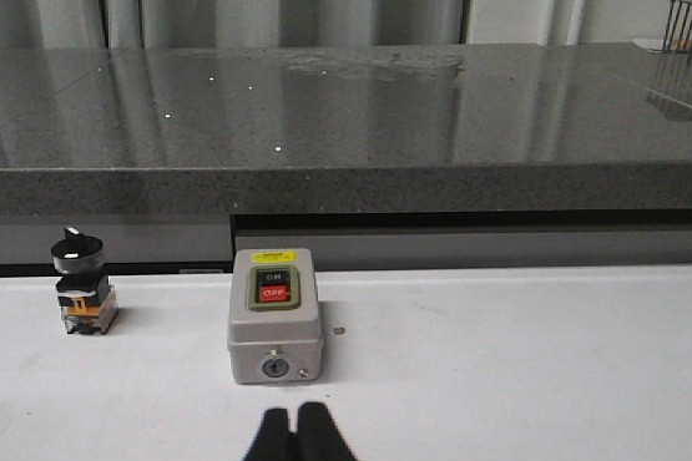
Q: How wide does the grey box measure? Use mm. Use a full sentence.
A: To fit around the grey box, the fingers should spread 56 mm.
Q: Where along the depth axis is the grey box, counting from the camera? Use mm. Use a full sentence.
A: The camera is separated from the grey box by 371 mm.
